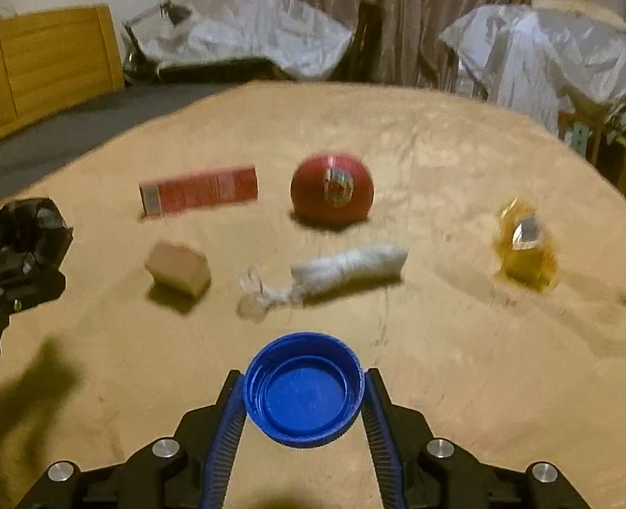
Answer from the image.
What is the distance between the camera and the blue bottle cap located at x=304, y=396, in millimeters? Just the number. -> 103
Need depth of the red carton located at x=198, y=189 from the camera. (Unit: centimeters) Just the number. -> 37
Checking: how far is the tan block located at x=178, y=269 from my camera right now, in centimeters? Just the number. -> 25
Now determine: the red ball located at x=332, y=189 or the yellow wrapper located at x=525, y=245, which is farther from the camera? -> red ball
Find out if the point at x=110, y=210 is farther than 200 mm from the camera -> yes
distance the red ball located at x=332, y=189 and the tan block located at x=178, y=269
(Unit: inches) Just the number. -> 6
